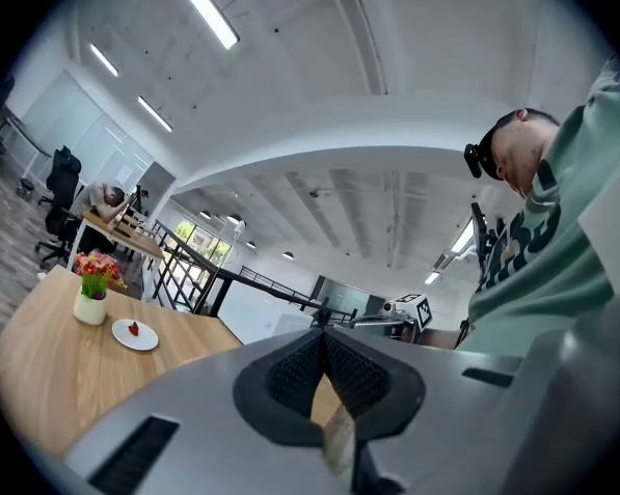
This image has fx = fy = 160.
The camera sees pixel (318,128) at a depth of 146.5 centimetres.
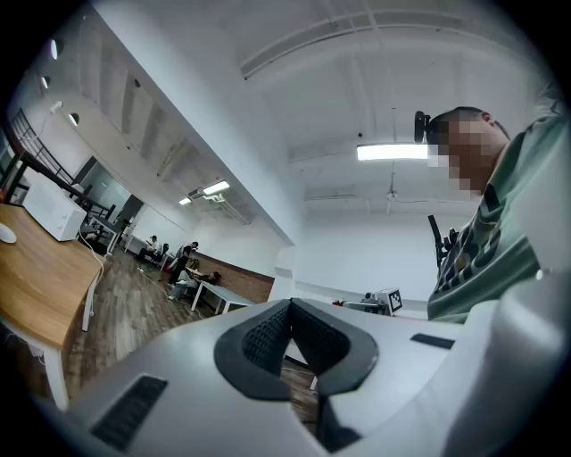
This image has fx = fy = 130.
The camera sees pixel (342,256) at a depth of 233.1 centimetres.
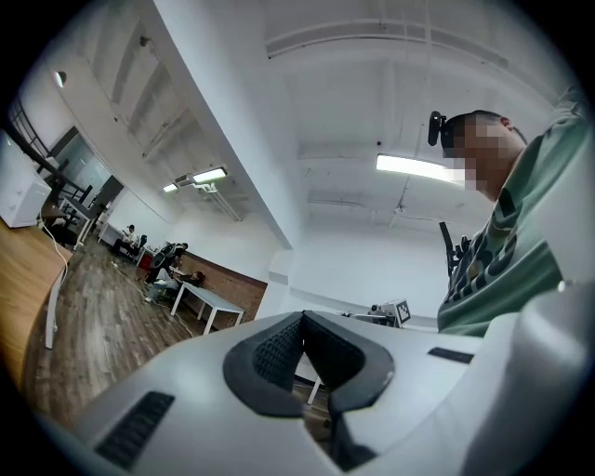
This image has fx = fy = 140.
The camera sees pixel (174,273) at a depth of 267.8 centimetres.
